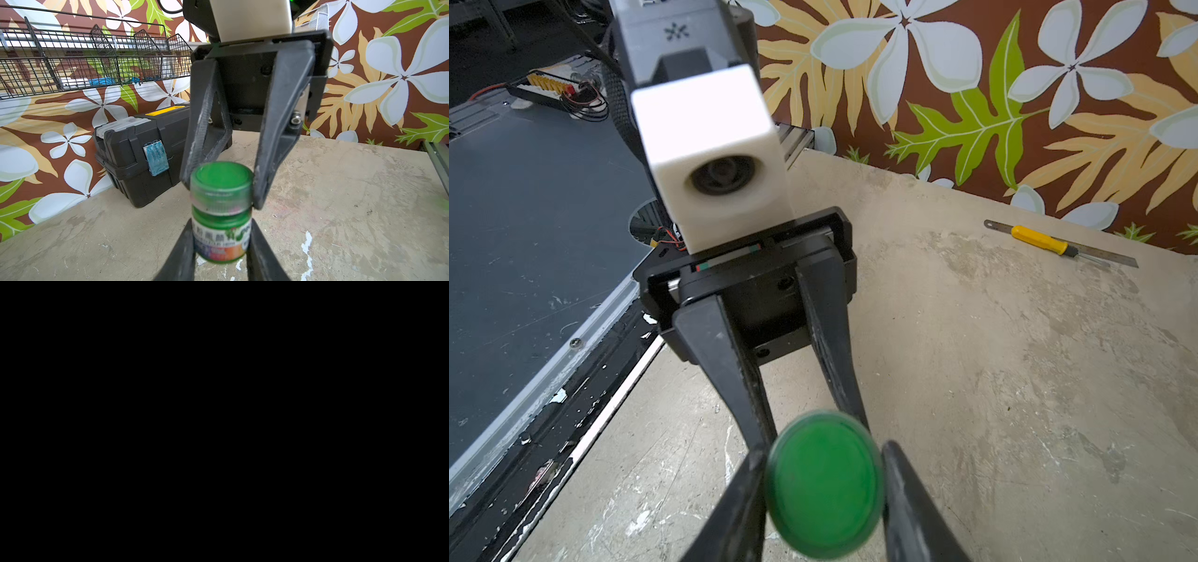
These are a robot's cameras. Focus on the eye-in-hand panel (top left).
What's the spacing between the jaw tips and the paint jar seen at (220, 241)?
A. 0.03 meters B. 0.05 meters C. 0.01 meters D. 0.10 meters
A
